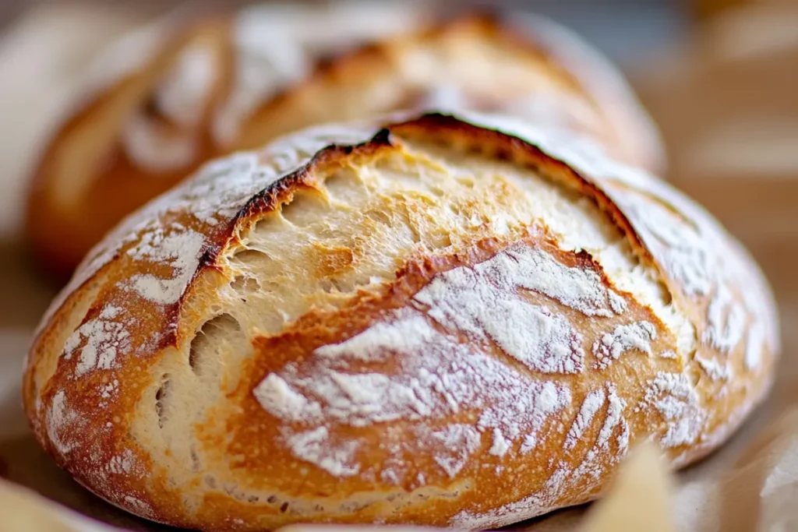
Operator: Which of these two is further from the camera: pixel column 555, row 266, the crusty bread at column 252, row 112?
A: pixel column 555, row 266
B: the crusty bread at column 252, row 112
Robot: B
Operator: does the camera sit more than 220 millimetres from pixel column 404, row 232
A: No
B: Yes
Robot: B
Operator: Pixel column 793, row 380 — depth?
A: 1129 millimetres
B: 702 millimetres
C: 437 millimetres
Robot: C
